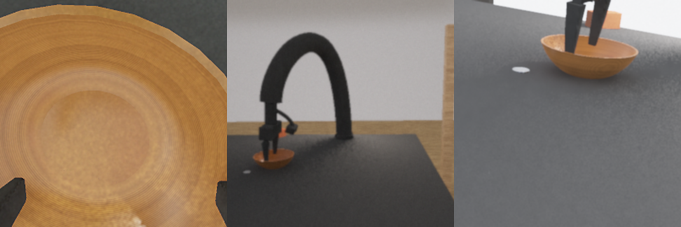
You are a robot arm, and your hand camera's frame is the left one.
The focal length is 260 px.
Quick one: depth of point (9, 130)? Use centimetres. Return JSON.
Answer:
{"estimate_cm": 14.3}
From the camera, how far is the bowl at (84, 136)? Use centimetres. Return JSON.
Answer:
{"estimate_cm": 14.8}
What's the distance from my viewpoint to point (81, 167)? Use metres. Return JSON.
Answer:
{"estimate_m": 0.156}
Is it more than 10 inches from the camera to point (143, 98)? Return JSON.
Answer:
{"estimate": false}
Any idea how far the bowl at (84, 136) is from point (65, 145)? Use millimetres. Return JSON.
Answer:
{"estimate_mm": 13}
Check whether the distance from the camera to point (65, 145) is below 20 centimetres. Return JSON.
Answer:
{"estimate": true}
